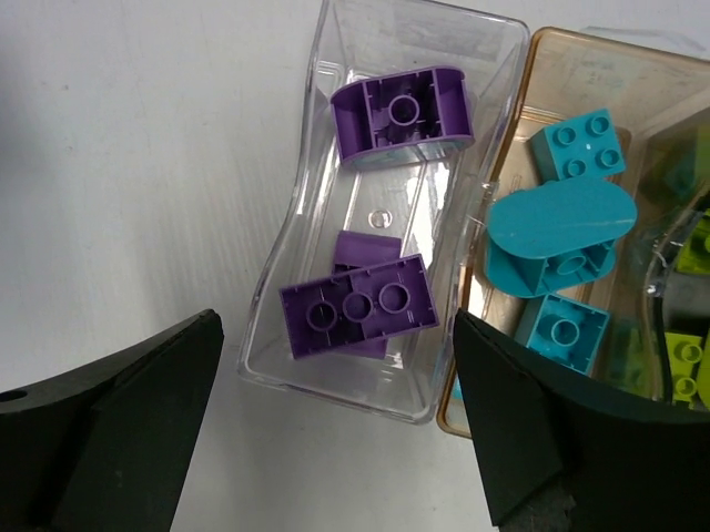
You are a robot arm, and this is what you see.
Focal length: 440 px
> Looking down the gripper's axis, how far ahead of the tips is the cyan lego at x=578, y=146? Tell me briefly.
Estimated 9.4 cm.
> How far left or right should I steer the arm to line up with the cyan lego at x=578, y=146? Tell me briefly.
Should be 11.1 cm right.
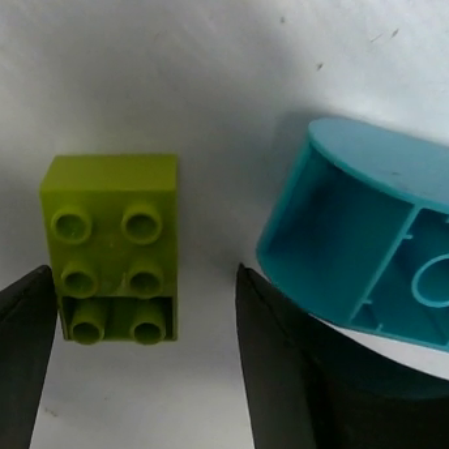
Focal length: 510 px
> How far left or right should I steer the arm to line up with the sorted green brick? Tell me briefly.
Should be 0.7 cm left.
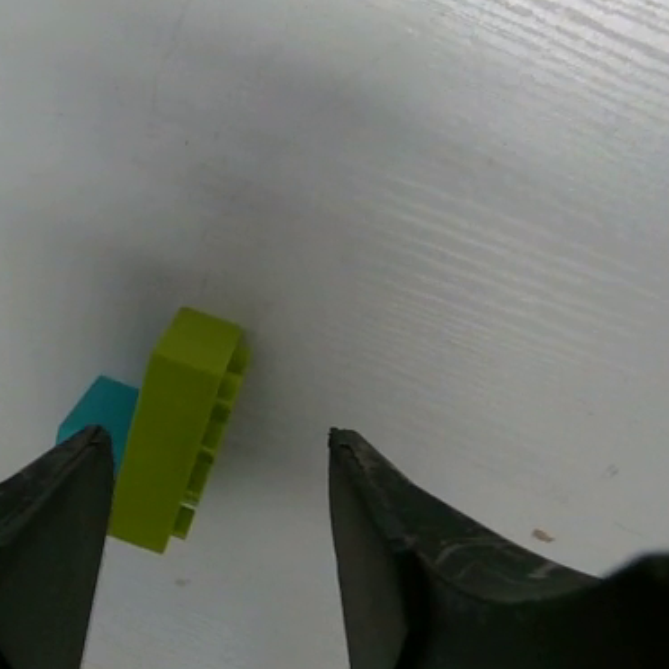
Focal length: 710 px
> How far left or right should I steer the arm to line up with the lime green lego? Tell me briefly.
Should be 0.8 cm left.
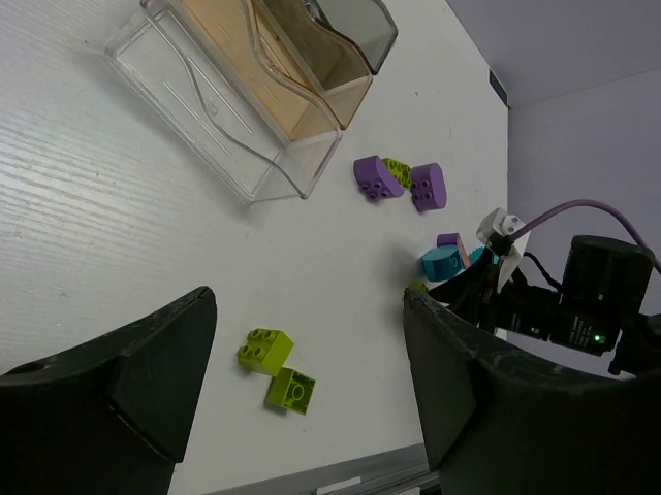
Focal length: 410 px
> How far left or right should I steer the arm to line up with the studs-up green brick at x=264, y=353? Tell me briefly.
Should be 4.0 cm left.
